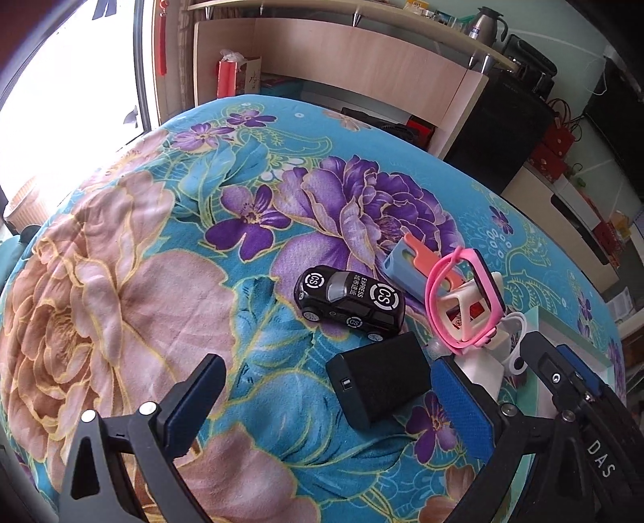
Operator: Which of the black toy car or the black charger would a wiper moving downward from the image's top border reach sooner?
Robot: the black toy car
Operator: Measuring distance in pixels from the image's bottom edge, which of the black toy car or the black charger is farther?
Robot: the black toy car
